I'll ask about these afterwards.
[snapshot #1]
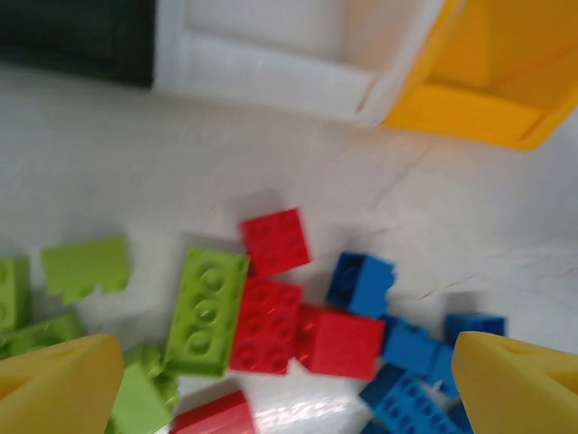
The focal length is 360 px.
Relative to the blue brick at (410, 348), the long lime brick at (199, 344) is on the left in the image.
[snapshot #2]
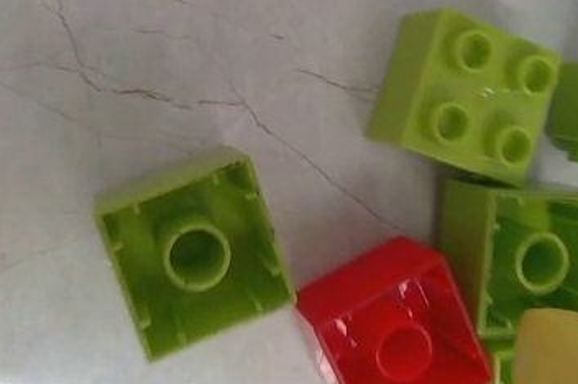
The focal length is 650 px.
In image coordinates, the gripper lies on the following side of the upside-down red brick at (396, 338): left.
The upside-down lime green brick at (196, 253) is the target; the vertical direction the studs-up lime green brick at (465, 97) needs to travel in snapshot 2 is down.
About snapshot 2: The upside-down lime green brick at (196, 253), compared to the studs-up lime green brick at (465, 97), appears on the left side in the image.
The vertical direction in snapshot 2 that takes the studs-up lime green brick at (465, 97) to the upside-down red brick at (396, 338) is down.
